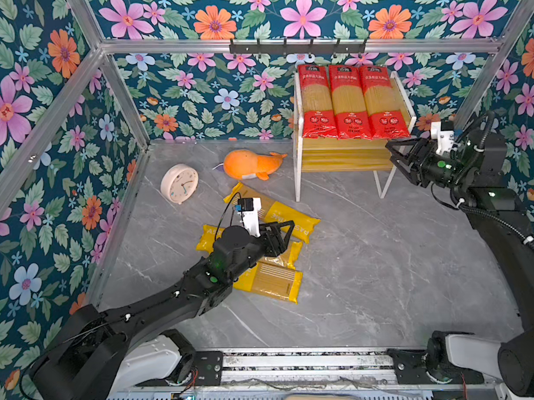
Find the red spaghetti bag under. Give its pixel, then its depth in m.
(348, 91), 0.850 m
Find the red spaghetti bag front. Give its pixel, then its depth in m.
(319, 121), 0.772 m
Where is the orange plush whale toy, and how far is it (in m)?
(238, 163), 1.075 m
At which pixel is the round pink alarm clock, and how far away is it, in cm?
(180, 183), 101.7 cm
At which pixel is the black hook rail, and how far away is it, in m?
(258, 50), 0.933 m
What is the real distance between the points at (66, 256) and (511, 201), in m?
1.026
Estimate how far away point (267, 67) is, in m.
1.026
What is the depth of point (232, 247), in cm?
61.4
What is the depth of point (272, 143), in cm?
125.1
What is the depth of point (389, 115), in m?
0.786
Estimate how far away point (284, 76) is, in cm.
104.7
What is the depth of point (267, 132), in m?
1.240
